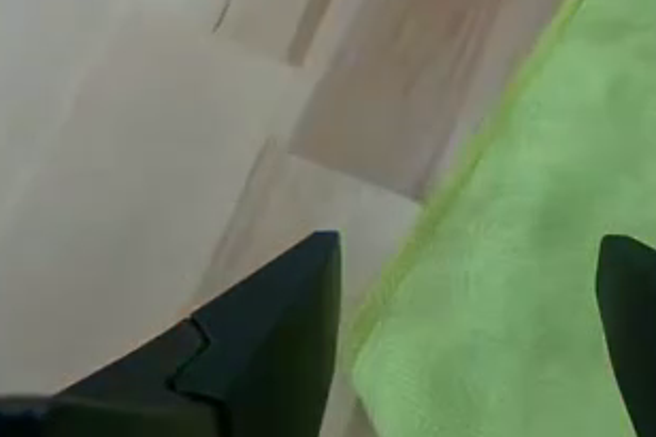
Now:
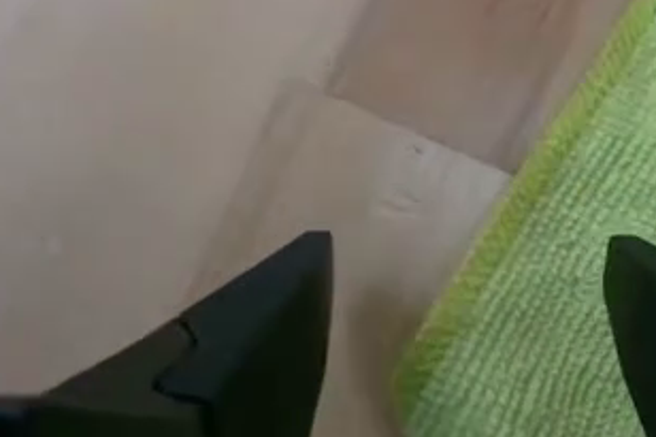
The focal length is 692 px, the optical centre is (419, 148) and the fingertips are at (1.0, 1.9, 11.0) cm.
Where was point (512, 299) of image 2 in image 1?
[421, 289]
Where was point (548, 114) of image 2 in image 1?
[449, 160]
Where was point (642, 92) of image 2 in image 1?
[515, 141]
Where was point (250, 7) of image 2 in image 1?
[235, 94]
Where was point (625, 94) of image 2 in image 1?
[503, 143]
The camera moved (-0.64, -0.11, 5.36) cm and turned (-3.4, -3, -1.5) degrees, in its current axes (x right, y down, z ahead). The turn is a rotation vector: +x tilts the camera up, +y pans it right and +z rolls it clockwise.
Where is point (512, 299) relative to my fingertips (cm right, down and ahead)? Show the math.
Match in image 1: (421, 289)
Lens distortion: small
Corrected for the turn = (421, 289) rotated by (3.4, 3, 1.5) degrees = (454, 247)
Shift in x = 454 - 512 = -58 px
Pixels from centre = 454 - 419 = 35 px
Depth = (focal length · move right - pixels from centre · move ahead) / shift = (692 · (-0.64) - 35 · 5.36) / (-58) = (-442.88 - 187.6) / (-58) = -630.48 / (-58) = 10.9 cm
Right of the camera = (x - centre x) · depth / focal length = (512 - 419) · 10.9 / 692 = 1.5 cm
Down from the camera = (y - centre y) · depth / focal length = (299 - 148) · 10.9 / 692 = 2.4 cm
From the fingertips = (right, down, depth) - fingertips = (1.5, 2.4, 10.9) - (1.0, 1.9, 11.0) = (0.5, 0.5, -0.1) cm
Between the fingers? yes
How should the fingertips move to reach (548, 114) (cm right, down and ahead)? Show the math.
Match in image 1: (449, 160)
Lens distortion: small
Corrected for the turn = (449, 160) rotated by (3.4, 3, 1.5) degrees = (486, 120)
Shift in x = 486 - 548 = -62 px
Pixels from centre = 486 - 419 = 67 px
Depth = (focal length · move right - pixels from centre · move ahead) / shift = (692 · (-0.64) - 67 · 5.36) / (-62) = (-442.88 - 359.12) / (-62) = -802 / (-62) = 12.9 cm
Right of the camera = (x - centre x) · depth / focal length = (548 - 419) · 12.9 / 692 = 2.4 cm
Down from the camera = (y - centre y) · depth / focal length = (114 - 148) · 12.9 / 692 = -0.6 cm
From the fingertips = (right, down, depth) - fingertips = (2.4, -0.6, 12.9) - (1.0, 1.9, 11.0) = (1.4, -2.5, 1.9) cm
Between the fingers? no
